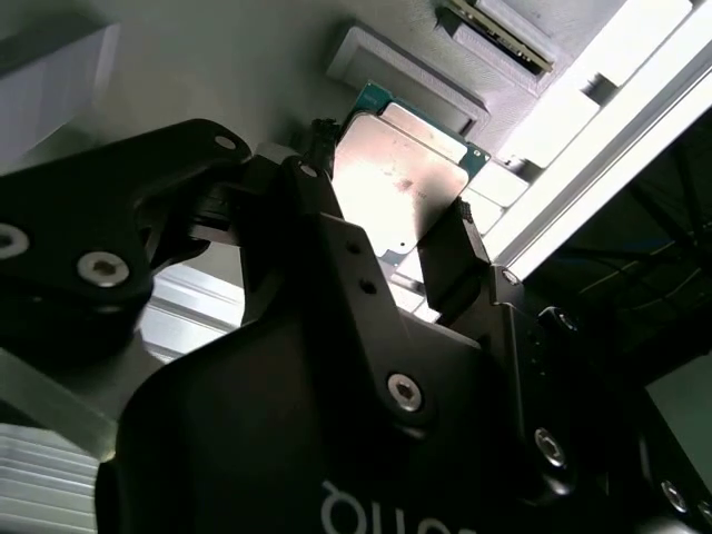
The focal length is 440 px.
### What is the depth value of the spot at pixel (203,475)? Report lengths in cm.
The camera is 5.3 cm from the spot at pixel (203,475).

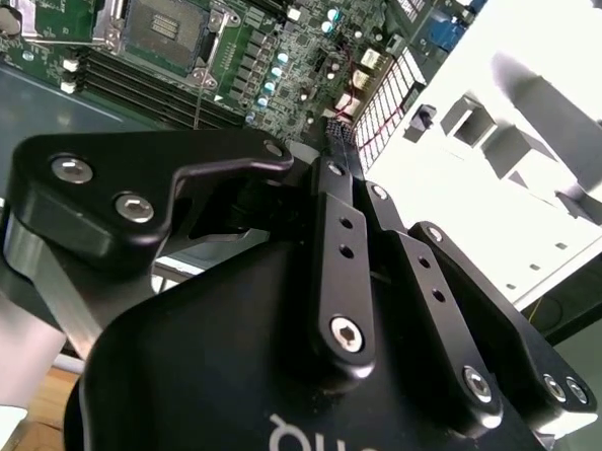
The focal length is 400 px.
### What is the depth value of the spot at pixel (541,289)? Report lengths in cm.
The camera is 50.7 cm from the spot at pixel (541,289).

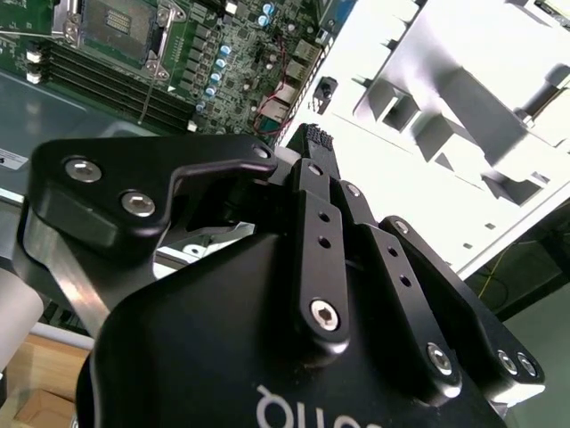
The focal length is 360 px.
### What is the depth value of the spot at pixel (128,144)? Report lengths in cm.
The camera is 8.8 cm from the spot at pixel (128,144).

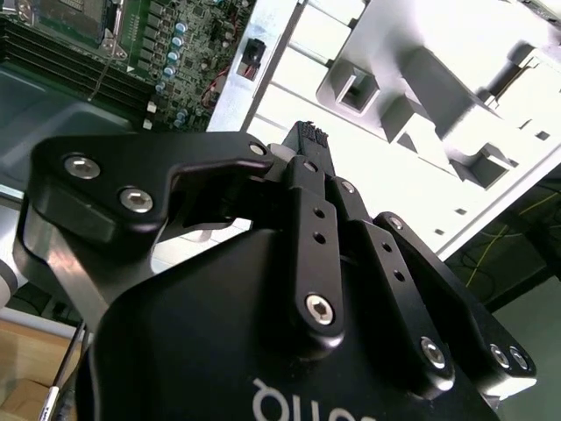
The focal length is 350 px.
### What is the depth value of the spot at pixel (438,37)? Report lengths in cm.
The camera is 30.8 cm from the spot at pixel (438,37).

